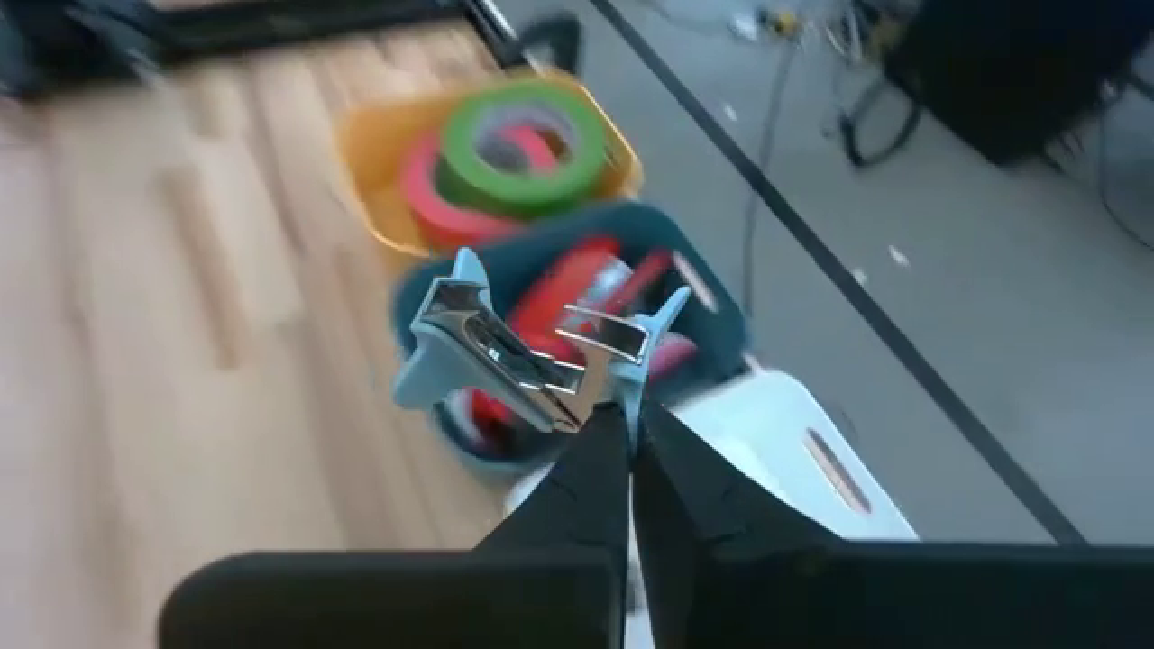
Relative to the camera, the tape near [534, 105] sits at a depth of 45.4 cm.
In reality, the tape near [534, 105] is 11.6 cm wide.
